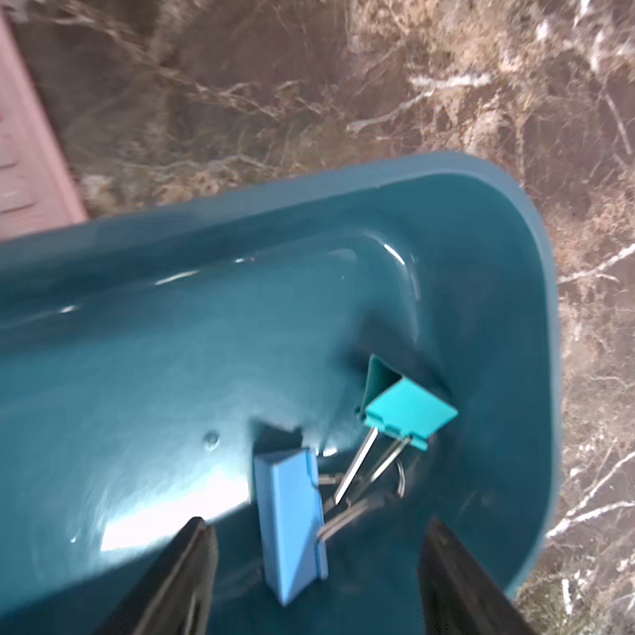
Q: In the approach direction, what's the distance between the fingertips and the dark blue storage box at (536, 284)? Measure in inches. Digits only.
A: 2.0
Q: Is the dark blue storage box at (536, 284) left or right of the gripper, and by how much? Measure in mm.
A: right: 72
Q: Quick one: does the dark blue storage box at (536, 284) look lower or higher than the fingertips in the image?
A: higher
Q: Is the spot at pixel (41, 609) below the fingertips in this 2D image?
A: yes
